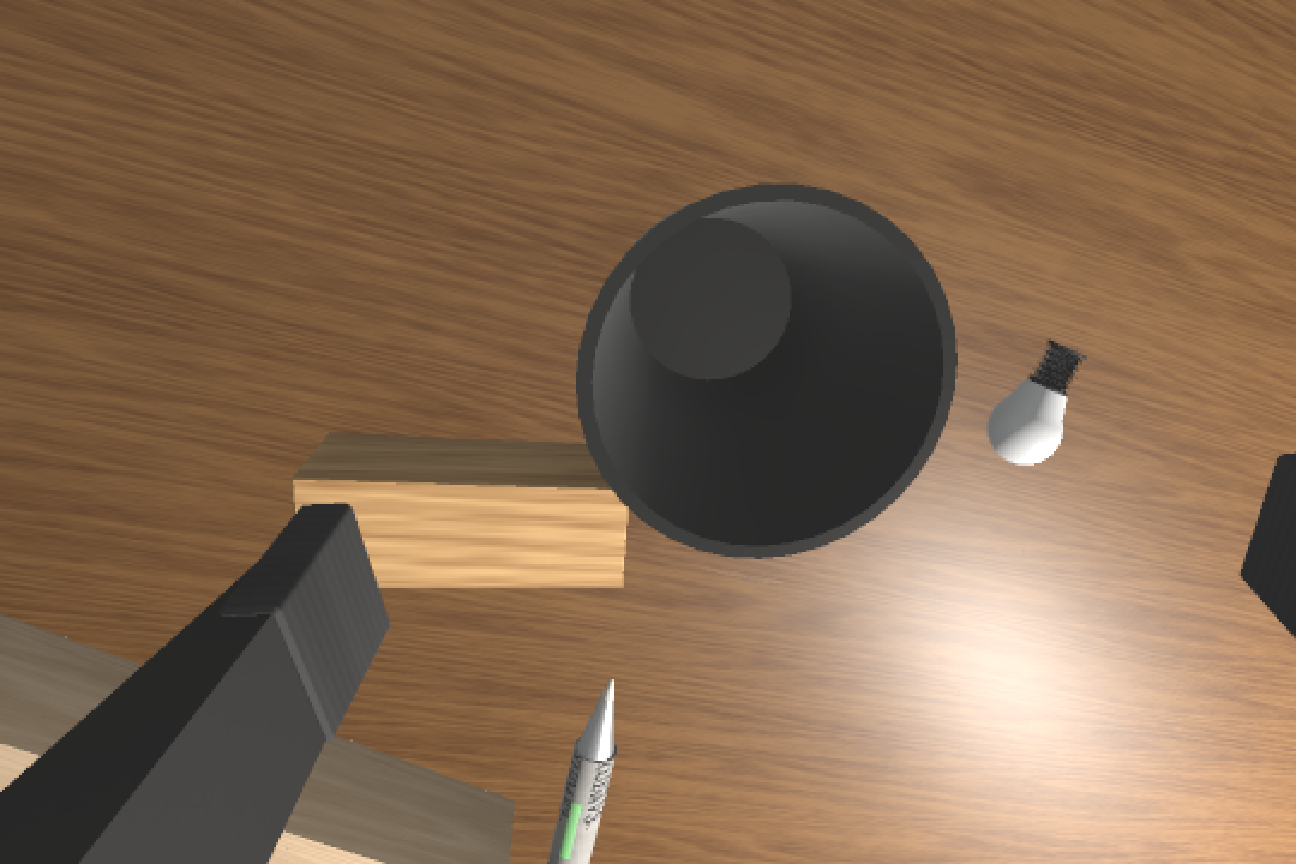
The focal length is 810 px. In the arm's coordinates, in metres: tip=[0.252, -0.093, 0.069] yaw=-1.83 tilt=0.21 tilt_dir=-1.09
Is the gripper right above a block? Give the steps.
Block: pixel (471, 510)
Spot straight below the gripper: (684, 302)
Error right in the image ≈ -0.063 m
Error up in the image ≈ -0.045 m
Image right, in the arm's axes = (cos(yaw), sin(yaw)) = (cos(-1.83), sin(-1.83)) = (-0.256, -0.967)
Image up, in the arm's axes = (-sin(yaw), cos(yaw)) = (0.967, -0.256)
Move = error right · image right + error up · image up = -0.063 · (-0.256, -0.967) + (-0.045) · (0.967, -0.256) = (-0.027, 0.072) m
Goal = tip + move = (0.252, -0.093) + (-0.027, 0.072) = (0.225, -0.021) m
Distance to move = √((-0.027)² + 0.072²) = 0.077 m
Lined up (within 0.02 m)? 0.077 ≥ 0.02, so no
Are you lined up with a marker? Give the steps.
Marker: pixel (586, 786)
Spot straight below the gripper: (684, 302)
Error right in the image ≈ -0.046 m
Error up in the image ≈ -0.160 m
Image right, in the arm's axes = (cos(yaw), sin(yaw)) = (cos(-1.83), sin(-1.83)) = (-0.256, -0.967)
Image up, in the arm's axes = (-sin(yaw), cos(yaw)) = (0.967, -0.256)
Move = error right · image right + error up · image up = -0.046 · (-0.256, -0.967) + (-0.160) · (0.967, -0.256) = (-0.143, 0.085) m
Goal = tip + move = (0.252, -0.093) + (-0.143, 0.085) = (0.109, -0.008) m
Distance to move = √((-0.143)² + 0.085²) = 0.166 m
Lined up (within 0.02 m)? 0.166 ≥ 0.02, so no
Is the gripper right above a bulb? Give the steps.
Bulb: pixel (1035, 411)
Spot straight below the gripper: (684, 302)
Error right in the image ≈ 0.107 m
Error up in the image ≈ -0.040 m
Image right, in the arm's axes = (cos(yaw), sin(yaw)) = (cos(-1.83), sin(-1.83)) = (-0.256, -0.967)
Image up, in the arm's axes = (-sin(yaw), cos(yaw)) = (0.967, -0.256)
Move = error right · image right + error up · image up = 0.107 · (-0.256, -0.967) + (-0.040) · (0.967, -0.256) = (-0.066, -0.093) m
Goal = tip + move = (0.252, -0.093) + (-0.066, -0.093) = (0.186, -0.186) m
Distance to move = √((-0.066)² + (-0.093)²) = 0.114 m
Lined up (within 0.02 m)? 0.114 ≥ 0.02, so no
